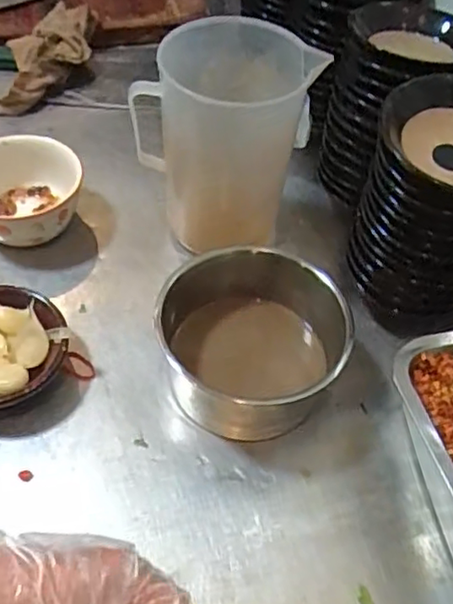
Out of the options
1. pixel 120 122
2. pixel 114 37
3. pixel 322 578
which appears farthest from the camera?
pixel 114 37

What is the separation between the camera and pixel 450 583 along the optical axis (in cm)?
46.4

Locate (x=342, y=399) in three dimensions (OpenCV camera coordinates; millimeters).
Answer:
(101, 85, 554)

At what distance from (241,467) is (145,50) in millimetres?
653

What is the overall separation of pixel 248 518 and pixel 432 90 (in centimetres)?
36.4

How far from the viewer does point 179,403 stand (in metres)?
0.545

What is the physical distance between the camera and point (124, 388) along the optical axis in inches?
21.72

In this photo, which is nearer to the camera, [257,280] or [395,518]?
[395,518]

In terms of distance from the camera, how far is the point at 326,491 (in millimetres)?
505

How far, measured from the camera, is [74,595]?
31.2 centimetres

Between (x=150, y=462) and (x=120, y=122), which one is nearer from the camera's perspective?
(x=150, y=462)

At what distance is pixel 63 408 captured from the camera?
1.757ft

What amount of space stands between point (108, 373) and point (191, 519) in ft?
0.495

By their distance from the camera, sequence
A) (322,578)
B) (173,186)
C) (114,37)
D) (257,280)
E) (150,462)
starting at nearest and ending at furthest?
(322,578) < (150,462) < (257,280) < (173,186) < (114,37)

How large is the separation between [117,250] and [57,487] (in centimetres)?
25.3

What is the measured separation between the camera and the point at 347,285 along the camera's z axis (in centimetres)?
63.6

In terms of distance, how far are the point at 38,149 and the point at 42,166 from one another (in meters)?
0.022

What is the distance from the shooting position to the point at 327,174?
2.302 ft

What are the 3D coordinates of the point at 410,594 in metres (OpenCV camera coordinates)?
(0.131, 0.209, 0.458)

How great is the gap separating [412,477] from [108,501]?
0.242m

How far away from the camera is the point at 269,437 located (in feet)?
1.741

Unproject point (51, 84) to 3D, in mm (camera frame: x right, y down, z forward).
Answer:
(-225, -277, 796)

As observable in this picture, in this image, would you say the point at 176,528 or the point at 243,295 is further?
the point at 243,295
